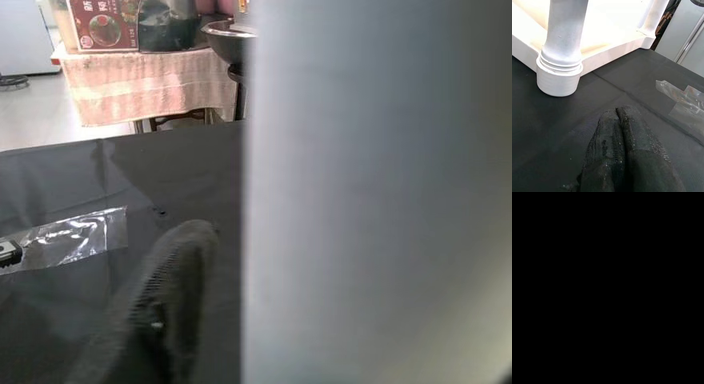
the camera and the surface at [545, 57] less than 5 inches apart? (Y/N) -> N
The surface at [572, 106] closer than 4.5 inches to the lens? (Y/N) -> N
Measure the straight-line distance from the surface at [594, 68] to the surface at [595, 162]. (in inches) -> That's roughly 9.8 inches.
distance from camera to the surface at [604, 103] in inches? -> 9.4 inches from the camera.
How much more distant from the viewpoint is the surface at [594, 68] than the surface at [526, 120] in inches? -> Roughly 5.1 inches.
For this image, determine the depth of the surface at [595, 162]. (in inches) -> About 2.3 inches from the camera.
